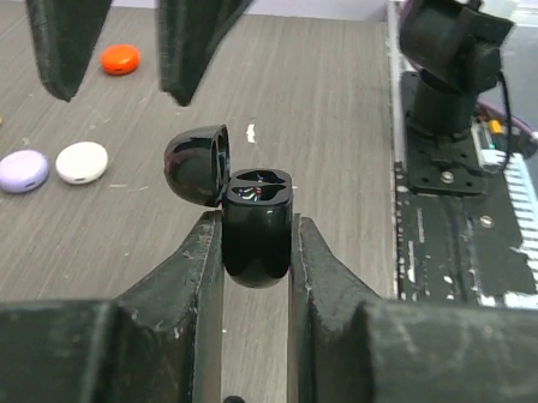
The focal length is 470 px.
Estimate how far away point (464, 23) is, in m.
0.384
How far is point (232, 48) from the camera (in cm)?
64.6
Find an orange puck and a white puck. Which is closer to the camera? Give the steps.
Orange puck: pixel (120, 59), depth ≈ 59.7 cm
White puck: pixel (82, 161), depth ≈ 46.5 cm
Compare the depths: 46.5 < 59.7
Answer: white puck
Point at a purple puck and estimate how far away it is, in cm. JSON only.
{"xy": [22, 170], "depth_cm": 45.2}
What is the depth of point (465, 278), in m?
0.376
